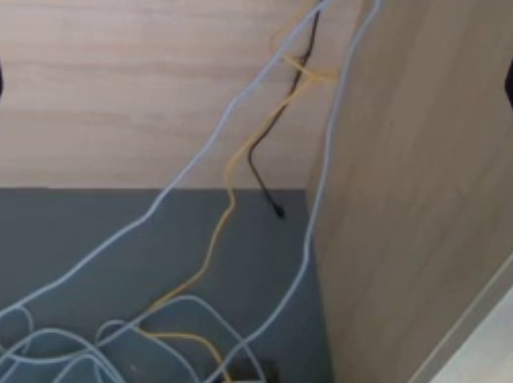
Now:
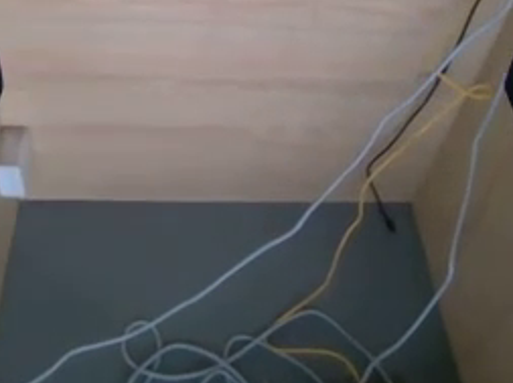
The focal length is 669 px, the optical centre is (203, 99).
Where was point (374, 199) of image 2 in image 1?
[258, 186]
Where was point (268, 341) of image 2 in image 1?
[140, 326]
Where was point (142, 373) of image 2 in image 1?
[10, 357]
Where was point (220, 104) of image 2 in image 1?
[90, 89]
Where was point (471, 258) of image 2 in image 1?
[339, 244]
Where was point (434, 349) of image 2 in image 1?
[304, 331]
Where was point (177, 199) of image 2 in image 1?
[67, 185]
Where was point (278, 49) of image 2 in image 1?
[137, 33]
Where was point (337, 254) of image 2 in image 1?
[221, 241]
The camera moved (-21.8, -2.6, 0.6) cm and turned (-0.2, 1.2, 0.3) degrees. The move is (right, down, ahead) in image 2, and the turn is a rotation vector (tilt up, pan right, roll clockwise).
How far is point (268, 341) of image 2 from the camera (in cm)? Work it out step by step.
Match in image 1: (140, 326)
Lens distortion: small
Without the rotation = (140, 326) rotated by (0.2, -1.2, -0.3) degrees = (127, 324)
Parallax in x = 127 - 268 = -141 px
Pixels from centre = 127 - 203 = -76 px
Depth = (focal length × move right - pixels from centre × move ahead) / parallax = (669 × (-21.8) - (-76) × 0.6) / (-141) = (-14584.2 - (-45.6)) / (-141) = -14538.6 / (-141) = 103.1 cm
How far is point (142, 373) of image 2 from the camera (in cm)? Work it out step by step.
Match in image 1: (10, 357)
Lens distortion: small
Without the rotation = (10, 357) rotated by (0.2, -1.2, -0.3) degrees = (-4, 357)
Parallax in x = -4 - 142 = -146 px
Pixels from centre = -4 - 203 = -207 px
Depth = (focal length × move right - pixels from centre × move ahead) / parallax = (669 × (-21.8) - (-207) × 0.6) / (-146) = (-14584.2 - (-124.2)) / (-146) = -14460 / (-146) = 99.0 cm
